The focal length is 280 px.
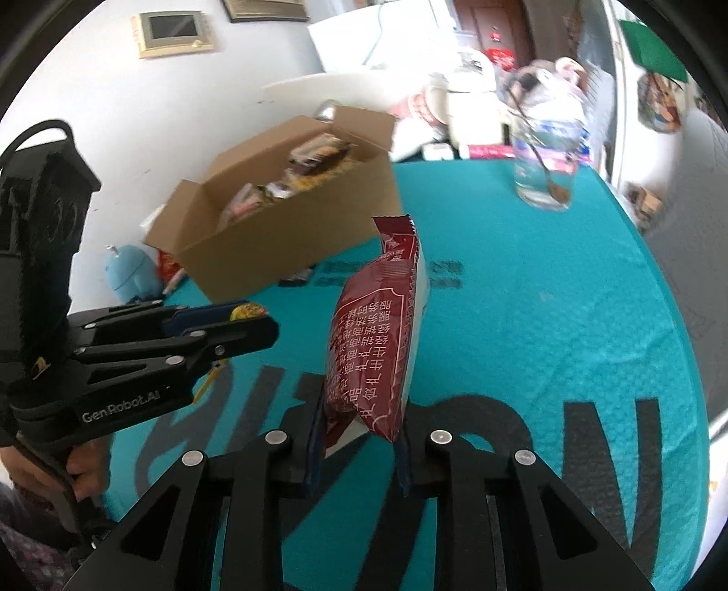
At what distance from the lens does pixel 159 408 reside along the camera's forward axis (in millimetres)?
77

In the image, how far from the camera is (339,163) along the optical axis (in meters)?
0.280

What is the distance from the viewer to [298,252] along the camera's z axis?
27.1 centimetres

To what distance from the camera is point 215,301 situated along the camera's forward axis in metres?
0.274

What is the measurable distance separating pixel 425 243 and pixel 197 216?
29.3 centimetres

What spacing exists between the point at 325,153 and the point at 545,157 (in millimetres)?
230

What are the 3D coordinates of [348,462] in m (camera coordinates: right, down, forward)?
(-0.006, 0.091, 0.150)

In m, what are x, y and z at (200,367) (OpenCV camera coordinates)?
(-0.066, 0.024, 0.102)

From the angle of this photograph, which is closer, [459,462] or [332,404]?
[459,462]

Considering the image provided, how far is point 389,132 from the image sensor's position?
0.230 meters

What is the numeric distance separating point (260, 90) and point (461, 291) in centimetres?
86.1

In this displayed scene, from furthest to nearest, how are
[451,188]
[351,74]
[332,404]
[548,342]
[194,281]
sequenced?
[351,74]
[451,188]
[194,281]
[548,342]
[332,404]

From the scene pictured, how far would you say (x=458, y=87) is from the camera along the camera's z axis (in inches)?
12.31

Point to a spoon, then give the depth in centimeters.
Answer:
(559,192), 22.9 centimeters

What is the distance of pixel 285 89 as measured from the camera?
1.482 ft

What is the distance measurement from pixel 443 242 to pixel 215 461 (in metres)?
0.252

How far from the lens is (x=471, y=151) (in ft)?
1.189

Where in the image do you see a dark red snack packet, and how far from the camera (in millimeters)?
(378,328), 88 millimeters

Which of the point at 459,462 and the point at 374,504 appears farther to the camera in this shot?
the point at 374,504
